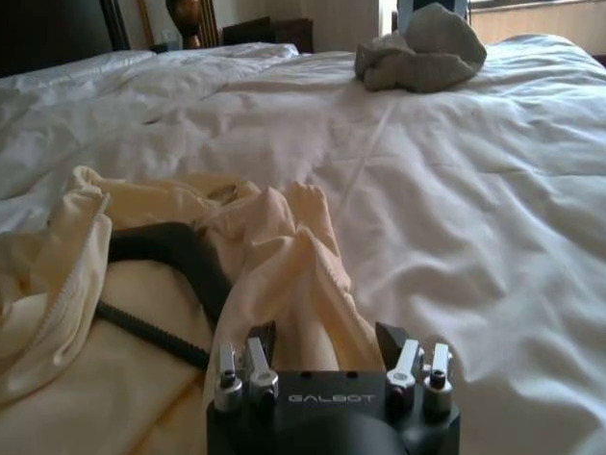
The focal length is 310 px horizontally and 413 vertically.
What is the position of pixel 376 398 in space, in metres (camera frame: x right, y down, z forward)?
(0.029, 0.051, 0.122)

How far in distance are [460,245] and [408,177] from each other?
121 millimetres

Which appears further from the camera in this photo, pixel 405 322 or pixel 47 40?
pixel 47 40

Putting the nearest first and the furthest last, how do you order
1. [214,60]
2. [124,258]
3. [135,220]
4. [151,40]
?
1. [124,258]
2. [135,220]
3. [214,60]
4. [151,40]

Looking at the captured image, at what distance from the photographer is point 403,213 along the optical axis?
348 mm

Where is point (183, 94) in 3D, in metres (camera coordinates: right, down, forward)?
(-0.355, -0.296, 0.932)

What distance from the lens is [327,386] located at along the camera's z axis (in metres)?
0.129

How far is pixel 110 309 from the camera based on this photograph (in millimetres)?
291

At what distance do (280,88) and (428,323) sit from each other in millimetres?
829

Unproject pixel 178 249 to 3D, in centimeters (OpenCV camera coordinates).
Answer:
(-13.3, 1.8, 33.5)

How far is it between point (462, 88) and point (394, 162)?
41.8 cm

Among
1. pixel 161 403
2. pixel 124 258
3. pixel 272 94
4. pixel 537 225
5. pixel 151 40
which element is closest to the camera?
pixel 161 403

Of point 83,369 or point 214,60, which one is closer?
point 83,369

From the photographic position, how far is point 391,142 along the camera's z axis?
49.0 cm

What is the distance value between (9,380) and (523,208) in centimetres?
48.2

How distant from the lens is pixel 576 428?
0.552ft

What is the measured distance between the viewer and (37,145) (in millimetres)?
645

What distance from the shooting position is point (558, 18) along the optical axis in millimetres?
3002

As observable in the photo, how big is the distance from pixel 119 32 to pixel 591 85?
211.5 cm

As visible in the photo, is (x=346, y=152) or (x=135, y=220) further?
(x=346, y=152)

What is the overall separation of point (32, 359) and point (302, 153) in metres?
0.386

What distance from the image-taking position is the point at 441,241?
0.998ft

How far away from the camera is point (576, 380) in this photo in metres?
0.189
